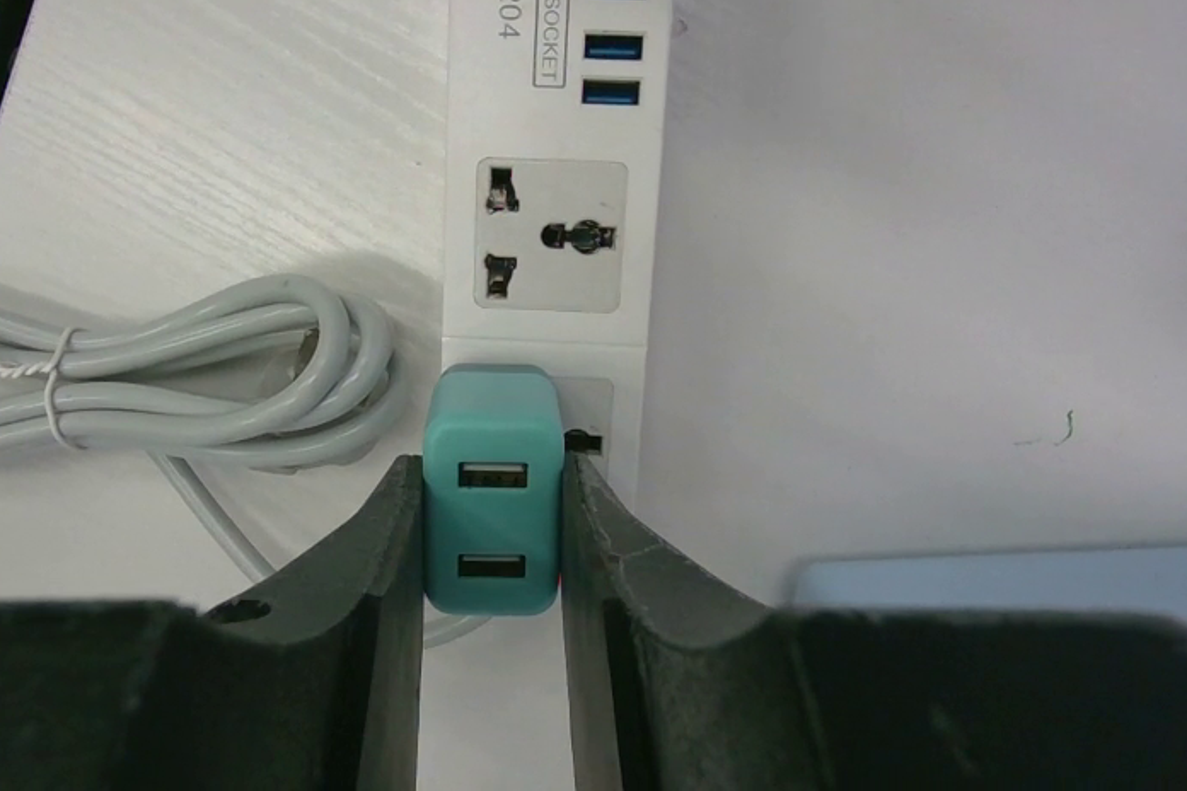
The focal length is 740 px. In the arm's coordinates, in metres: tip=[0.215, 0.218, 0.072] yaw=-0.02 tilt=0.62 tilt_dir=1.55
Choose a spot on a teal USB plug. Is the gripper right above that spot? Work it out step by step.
Teal USB plug: pixel (493, 454)
Spot straight below the gripper: (494, 467)
Gap right in the image: about 0.000 m
Gap up in the image: about 0.010 m
Image right, in the arm's axes = (cos(yaw), sin(yaw)) = (cos(-0.02), sin(-0.02)) = (1.000, -0.020)
Image up, in the arm's axes = (-sin(yaw), cos(yaw)) = (0.020, 1.000)
Move = gap right * image right + gap up * image up = 0.000 * (1.000, -0.020) + 0.010 * (0.020, 1.000) = (0.000, 0.010) m
New position = tip + move = (0.215, 0.218) + (0.000, 0.010) = (0.215, 0.228) m
Length of the move = sqrt(0.000^2 + 0.010^2) = 0.010 m
Lined up (within 0.02 m)? 0.010 < 0.02, so yes
